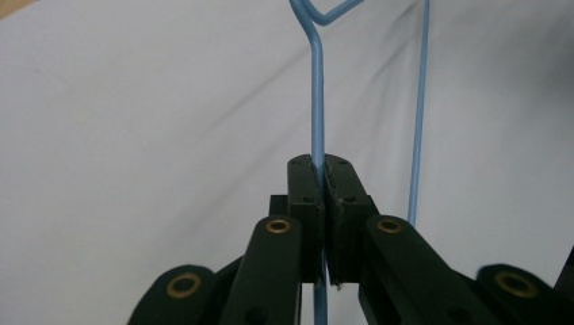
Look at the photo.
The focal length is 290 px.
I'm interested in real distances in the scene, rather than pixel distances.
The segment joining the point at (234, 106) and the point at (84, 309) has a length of 0.164 metres.
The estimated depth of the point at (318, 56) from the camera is 0.124 metres.
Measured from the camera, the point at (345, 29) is 0.265 metres away.
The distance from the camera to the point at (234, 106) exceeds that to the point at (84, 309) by 0.061 metres.
